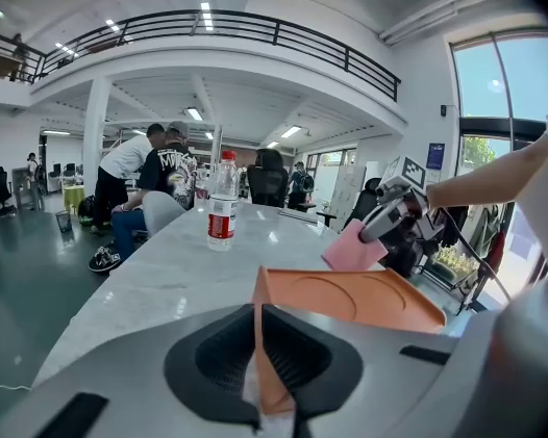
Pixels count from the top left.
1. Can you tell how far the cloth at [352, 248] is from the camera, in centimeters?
27.4cm
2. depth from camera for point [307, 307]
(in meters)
0.150m
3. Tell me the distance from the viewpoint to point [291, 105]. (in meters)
3.062m
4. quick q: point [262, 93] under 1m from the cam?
No
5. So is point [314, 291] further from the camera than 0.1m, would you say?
Yes
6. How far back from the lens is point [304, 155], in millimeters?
5294mm
